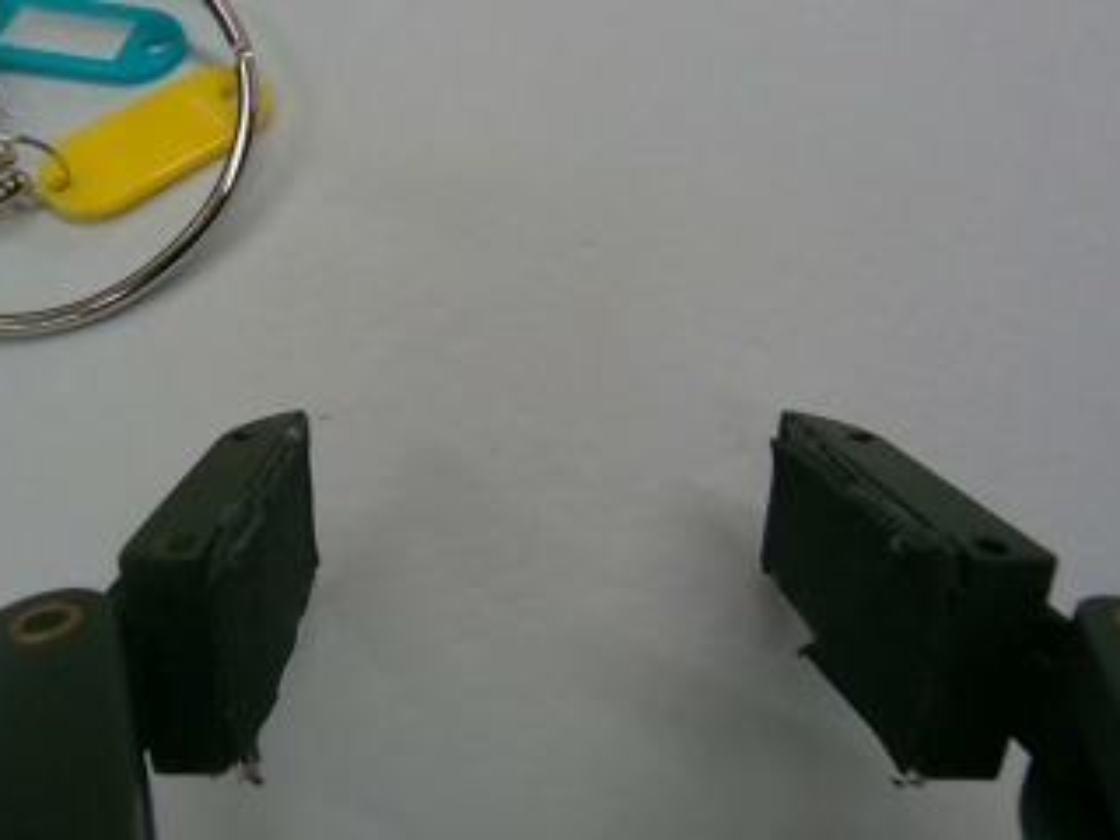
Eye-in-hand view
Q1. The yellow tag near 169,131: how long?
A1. 4.2 cm

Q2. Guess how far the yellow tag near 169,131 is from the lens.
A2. 14.8 cm

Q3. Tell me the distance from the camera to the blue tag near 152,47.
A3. 16.3 cm

